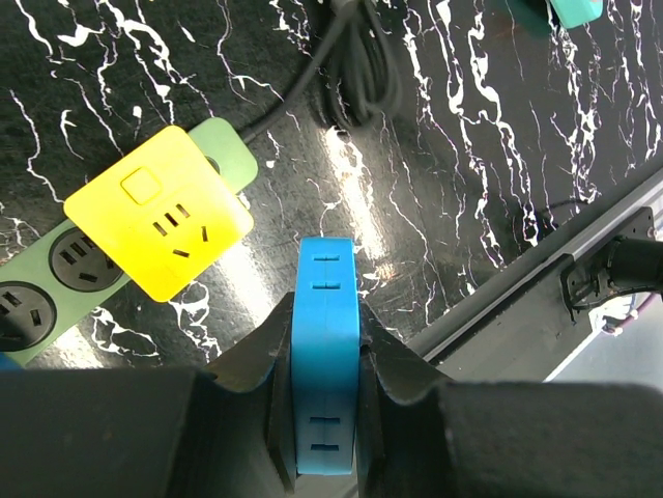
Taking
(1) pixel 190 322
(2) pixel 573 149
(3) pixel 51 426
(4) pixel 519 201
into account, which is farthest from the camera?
(2) pixel 573 149

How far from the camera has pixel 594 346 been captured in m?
0.528

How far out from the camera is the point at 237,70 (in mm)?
272

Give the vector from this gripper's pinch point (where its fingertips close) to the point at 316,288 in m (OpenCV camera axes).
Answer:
(-0.003, -0.009, -0.038)

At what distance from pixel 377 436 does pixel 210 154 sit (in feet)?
0.710

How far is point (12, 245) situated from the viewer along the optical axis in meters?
0.225

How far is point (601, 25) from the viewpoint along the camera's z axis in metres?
0.456

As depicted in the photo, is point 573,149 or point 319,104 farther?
point 573,149

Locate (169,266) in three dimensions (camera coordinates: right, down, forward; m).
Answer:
(-0.074, 0.006, 0.181)

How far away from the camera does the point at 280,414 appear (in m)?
0.074

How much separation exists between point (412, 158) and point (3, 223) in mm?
291

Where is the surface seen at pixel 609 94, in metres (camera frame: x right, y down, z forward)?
(0.333, -0.190, 0.481)

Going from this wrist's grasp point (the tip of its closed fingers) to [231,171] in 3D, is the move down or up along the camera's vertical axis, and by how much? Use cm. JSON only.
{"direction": "up", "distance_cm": 7.0}

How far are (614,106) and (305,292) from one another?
1.815 feet

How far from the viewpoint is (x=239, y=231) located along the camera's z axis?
19.4cm

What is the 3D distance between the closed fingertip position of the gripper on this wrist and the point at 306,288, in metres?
0.041

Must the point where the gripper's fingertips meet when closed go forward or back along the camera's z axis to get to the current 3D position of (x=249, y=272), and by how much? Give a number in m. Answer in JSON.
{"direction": "forward", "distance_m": 0.145}

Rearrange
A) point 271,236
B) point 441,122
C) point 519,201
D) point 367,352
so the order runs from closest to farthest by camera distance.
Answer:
1. point 367,352
2. point 271,236
3. point 441,122
4. point 519,201

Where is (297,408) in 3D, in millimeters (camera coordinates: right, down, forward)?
(-9, 38, 100)

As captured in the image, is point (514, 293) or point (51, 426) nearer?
point (51, 426)

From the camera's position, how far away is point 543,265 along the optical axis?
47.3 cm

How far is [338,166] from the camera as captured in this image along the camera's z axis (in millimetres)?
318

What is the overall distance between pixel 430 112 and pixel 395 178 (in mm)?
69

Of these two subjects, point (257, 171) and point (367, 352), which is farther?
point (257, 171)

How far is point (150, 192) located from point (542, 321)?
0.449 meters

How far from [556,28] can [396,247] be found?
0.988 feet

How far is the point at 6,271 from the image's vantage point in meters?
0.202
